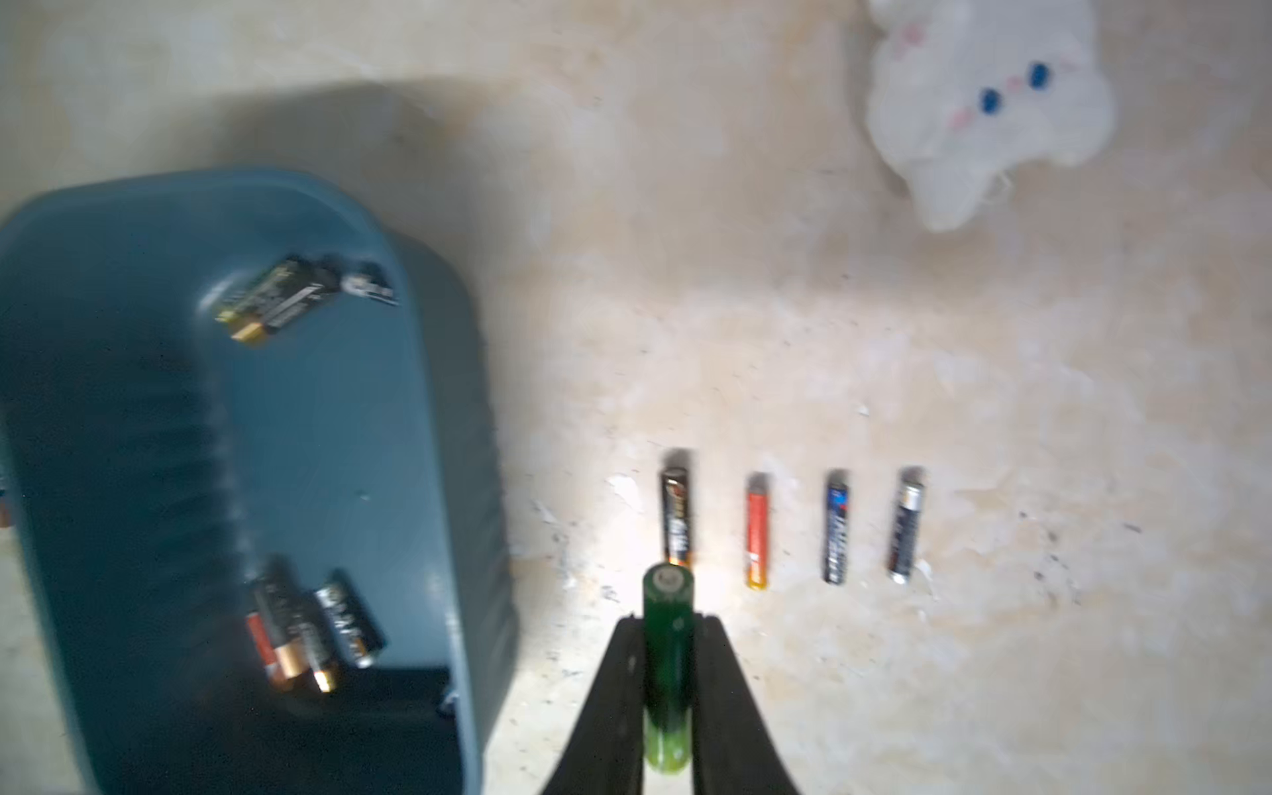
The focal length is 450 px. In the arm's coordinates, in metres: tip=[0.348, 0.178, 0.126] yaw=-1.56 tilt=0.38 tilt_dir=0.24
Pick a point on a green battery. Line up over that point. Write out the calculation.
Green battery: at (667, 597)
Where the gripper would land: (670, 649)
Error right in the picture ≈ 0.000 m
Error up in the picture ≈ 0.018 m
Picture right, in the arm's axes = (cos(yaw), sin(yaw)) = (cos(-1.56), sin(-1.56)) = (0.011, -1.000)
Picture up, in the arm's axes = (-sin(yaw), cos(yaw)) = (1.000, 0.011)
Move = error right × picture right + error up × picture up = 0.000 × (0.011, -1.000) + 0.018 × (1.000, 0.011) = (0.018, 0.000) m
Goal = tip + move = (0.348, 0.178) + (0.018, 0.000) = (0.366, 0.178) m
Length of the move = √(0.018² + 0.000²) = 0.018 m
Already lined up (within 0.02 m)? 0.018 < 0.02, so yes
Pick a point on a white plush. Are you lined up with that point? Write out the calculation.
White plush: at (985, 104)
Where the gripper would land: (670, 649)
Error right in the picture ≈ 0.098 m
Error up in the picture ≈ 0.134 m
Picture right, in the arm's axes = (cos(yaw), sin(yaw)) = (cos(-1.56), sin(-1.56)) = (0.011, -1.000)
Picture up, in the arm's axes = (-sin(yaw), cos(yaw)) = (1.000, 0.011)
Move = error right × picture right + error up × picture up = 0.098 × (0.011, -1.000) + 0.134 × (1.000, 0.011) = (0.135, -0.097) m
Goal = tip + move = (0.348, 0.178) + (0.135, -0.097) = (0.483, 0.081) m
Length of the move = √(0.135² + (-0.097)²) = 0.166 m
Lined up (within 0.02 m)? 0.166 ≥ 0.02, so no
